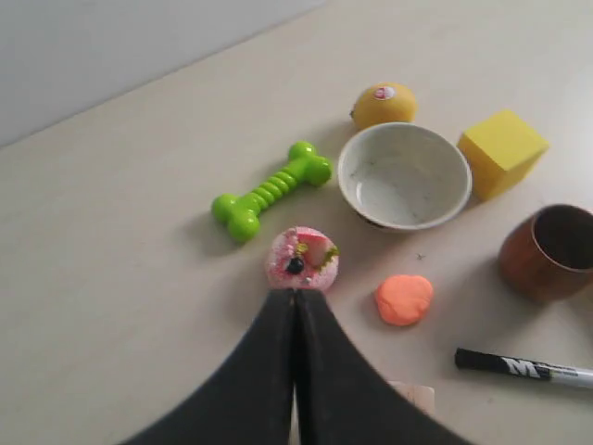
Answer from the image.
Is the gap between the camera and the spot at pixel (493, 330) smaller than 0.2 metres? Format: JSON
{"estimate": false}
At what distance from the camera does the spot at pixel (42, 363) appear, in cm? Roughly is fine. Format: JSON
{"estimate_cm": 41}
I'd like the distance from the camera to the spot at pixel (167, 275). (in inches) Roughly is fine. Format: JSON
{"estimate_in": 18}
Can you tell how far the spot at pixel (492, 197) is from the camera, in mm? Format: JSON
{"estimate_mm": 489}
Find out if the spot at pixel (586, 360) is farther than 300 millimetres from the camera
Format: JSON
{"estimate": true}
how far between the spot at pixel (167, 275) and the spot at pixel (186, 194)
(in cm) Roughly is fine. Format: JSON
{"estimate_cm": 10}
